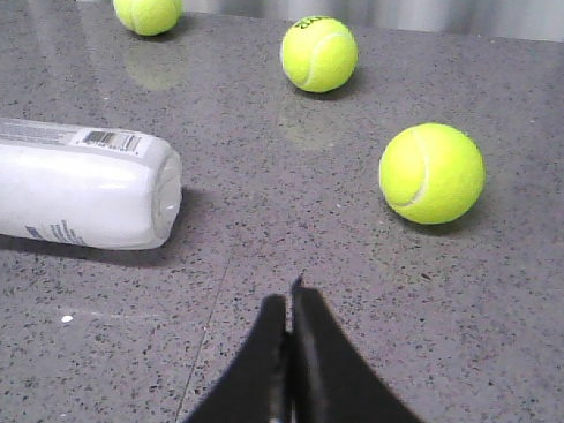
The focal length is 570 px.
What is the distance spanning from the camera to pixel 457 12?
2.054ft

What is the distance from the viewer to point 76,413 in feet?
0.937

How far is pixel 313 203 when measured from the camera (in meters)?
0.403

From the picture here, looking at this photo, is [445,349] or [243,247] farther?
[243,247]

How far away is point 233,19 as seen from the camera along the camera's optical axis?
2.076 feet

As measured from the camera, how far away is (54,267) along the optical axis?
0.354 m

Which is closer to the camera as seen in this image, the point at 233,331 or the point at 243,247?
the point at 233,331

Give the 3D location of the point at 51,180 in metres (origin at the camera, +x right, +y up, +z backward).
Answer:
(-0.130, 0.018, -0.320)

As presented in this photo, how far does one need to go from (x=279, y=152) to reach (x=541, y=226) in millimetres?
196

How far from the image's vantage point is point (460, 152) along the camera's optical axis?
14.01 inches

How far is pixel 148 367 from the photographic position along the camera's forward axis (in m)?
0.305

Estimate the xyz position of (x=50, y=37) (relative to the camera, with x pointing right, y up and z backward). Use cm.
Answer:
(-24.2, 18.2, -58.7)

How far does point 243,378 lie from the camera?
8.3cm

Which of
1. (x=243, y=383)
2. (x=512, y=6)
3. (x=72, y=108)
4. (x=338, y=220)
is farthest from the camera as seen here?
(x=512, y=6)

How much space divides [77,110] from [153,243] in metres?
0.202

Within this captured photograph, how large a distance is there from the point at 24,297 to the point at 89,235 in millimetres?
53

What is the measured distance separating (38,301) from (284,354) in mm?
283

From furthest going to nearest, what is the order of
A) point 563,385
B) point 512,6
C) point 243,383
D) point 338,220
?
1. point 512,6
2. point 338,220
3. point 563,385
4. point 243,383

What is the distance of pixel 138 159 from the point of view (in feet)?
1.072

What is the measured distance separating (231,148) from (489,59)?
0.299 meters

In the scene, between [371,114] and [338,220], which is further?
[371,114]

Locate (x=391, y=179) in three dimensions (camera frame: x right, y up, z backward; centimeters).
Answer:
(7.1, 2.1, -36.9)

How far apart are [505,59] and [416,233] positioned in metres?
0.291
